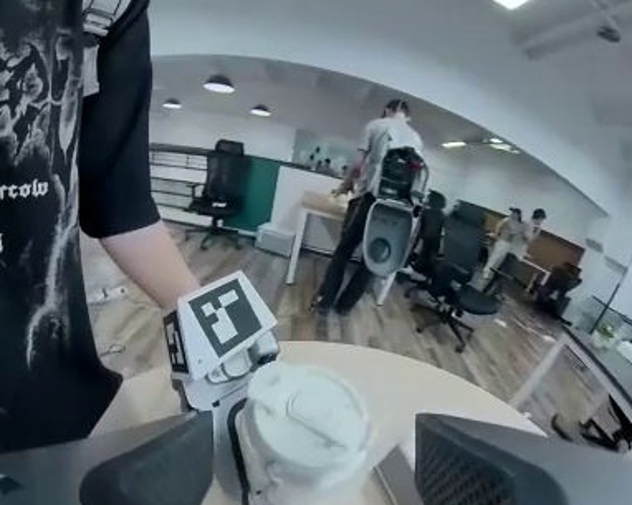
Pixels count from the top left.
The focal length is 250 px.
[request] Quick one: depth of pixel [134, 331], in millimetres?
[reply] 1289 millimetres
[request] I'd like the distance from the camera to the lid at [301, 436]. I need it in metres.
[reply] 0.121 metres
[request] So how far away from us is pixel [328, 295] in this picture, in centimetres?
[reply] 196.0 centimetres
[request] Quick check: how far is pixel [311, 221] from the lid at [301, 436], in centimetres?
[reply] 307.6 centimetres
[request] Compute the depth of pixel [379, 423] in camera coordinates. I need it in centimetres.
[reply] 34.4 centimetres
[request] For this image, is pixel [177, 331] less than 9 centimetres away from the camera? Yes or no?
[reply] no
